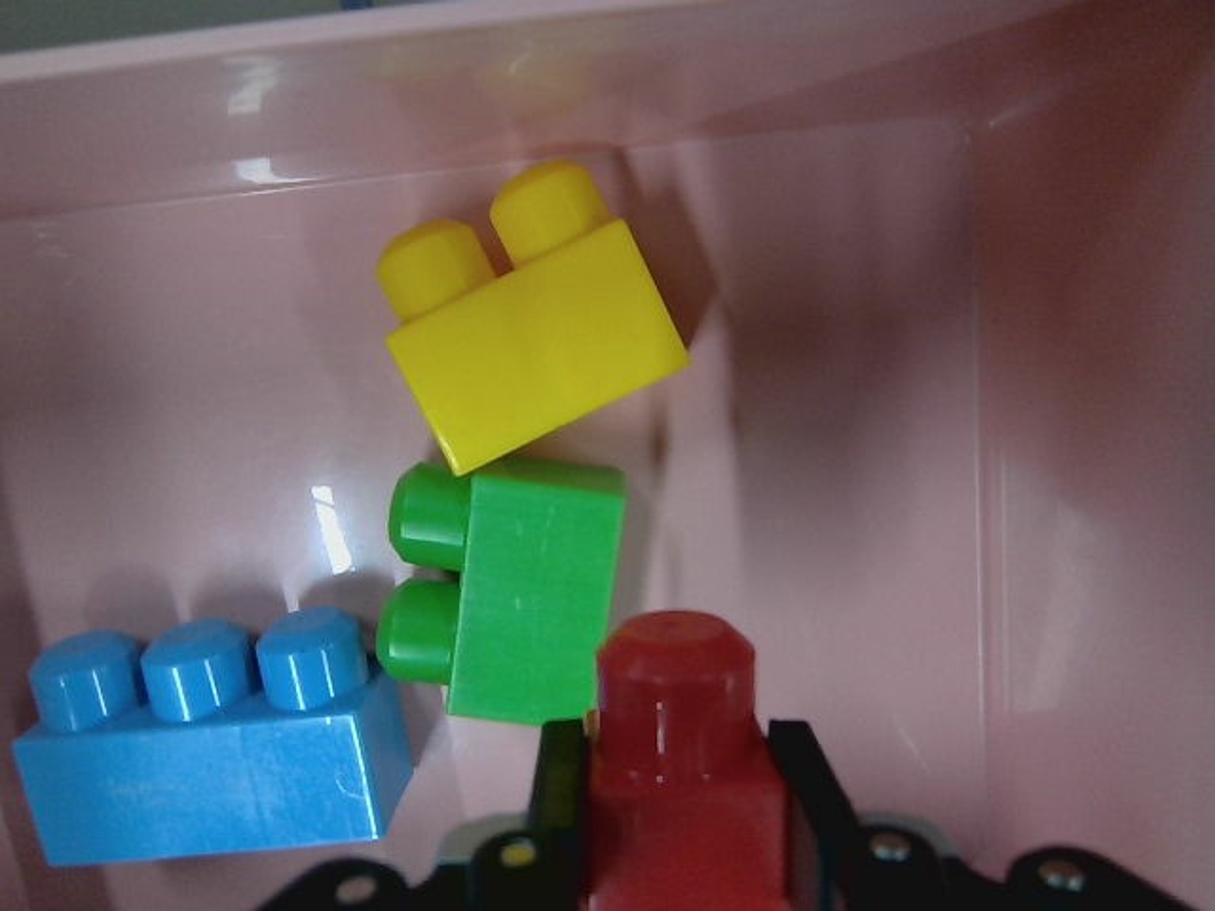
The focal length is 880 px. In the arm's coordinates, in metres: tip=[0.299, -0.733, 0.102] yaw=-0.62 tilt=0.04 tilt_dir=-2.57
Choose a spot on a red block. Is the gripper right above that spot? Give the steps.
Red block: pixel (690, 824)
Going straight down, the gripper lands at: (677, 775)
Offset right in the image ≈ 0.001 m
Offset up in the image ≈ 0.004 m
Image right, in the arm's axes = (cos(yaw), sin(yaw)) = (cos(-0.62), sin(-0.62)) = (0.814, -0.581)
Image up, in the arm's axes = (-sin(yaw), cos(yaw)) = (0.581, 0.814)
Move = offset right · image right + offset up · image up = 0.001 · (0.814, -0.581) + 0.004 · (0.581, 0.814) = (0.003, 0.003) m
Target = tip + move = (0.299, -0.733) + (0.003, 0.003) = (0.302, -0.730) m
Distance to move = √(0.003² + 0.003²) = 0.004 m
Lined up (within 0.02 m)? 0.004 < 0.02, so yes
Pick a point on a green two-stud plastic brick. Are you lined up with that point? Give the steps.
Green two-stud plastic brick: pixel (528, 530)
Going straight down, the gripper lands at: (677, 775)
Offset right in the image ≈ -0.032 m
Offset up in the image ≈ 0.033 m
Image right, in the arm's axes = (cos(yaw), sin(yaw)) = (cos(-0.62), sin(-0.62)) = (0.814, -0.581)
Image up, in the arm's axes = (-sin(yaw), cos(yaw)) = (0.581, 0.814)
Move = offset right · image right + offset up · image up = -0.032 · (0.814, -0.581) + 0.033 · (0.581, 0.814) = (-0.007, 0.045) m
Target = tip + move = (0.299, -0.733) + (-0.007, 0.045) = (0.292, -0.688) m
Distance to move = √((-0.007)² + 0.045²) = 0.046 m
Lined up (within 0.02 m)? 0.046 ≥ 0.02, so no
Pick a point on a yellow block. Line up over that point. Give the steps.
Yellow block: pixel (513, 355)
Going straight down, the gripper lands at: (677, 775)
Offset right in the image ≈ -0.034 m
Offset up in the image ≈ 0.075 m
Image right, in the arm's axes = (cos(yaw), sin(yaw)) = (cos(-0.62), sin(-0.62)) = (0.814, -0.581)
Image up, in the arm's axes = (-sin(yaw), cos(yaw)) = (0.581, 0.814)
Move = offset right · image right + offset up · image up = -0.034 · (0.814, -0.581) + 0.075 · (0.581, 0.814) = (0.016, 0.081) m
Target = tip + move = (0.299, -0.733) + (0.016, 0.081) = (0.315, -0.652) m
Distance to move = √(0.016² + 0.081²) = 0.083 m
Lined up before moving (within 0.02 m)? 0.083 ≥ 0.02, so no
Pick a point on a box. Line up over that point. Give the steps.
Box: pixel (921, 219)
Going straight down, the gripper lands at: (677, 775)
Offset right in the image ≈ 0.068 m
Offset up in the image ≈ 0.108 m
Image right, in the arm's axes = (cos(yaw), sin(yaw)) = (cos(-0.62), sin(-0.62)) = (0.814, -0.581)
Image up, in the arm's axes = (-sin(yaw), cos(yaw)) = (0.581, 0.814)
Move = offset right · image right + offset up · image up = 0.068 · (0.814, -0.581) + 0.108 · (0.581, 0.814) = (0.118, 0.048) m
Target = tip + move = (0.299, -0.733) + (0.118, 0.048) = (0.417, -0.685) m
Distance to move = √(0.118² + 0.048²) = 0.127 m
Lined up before moving (within 0.02 m)? 0.127 ≥ 0.02, so no
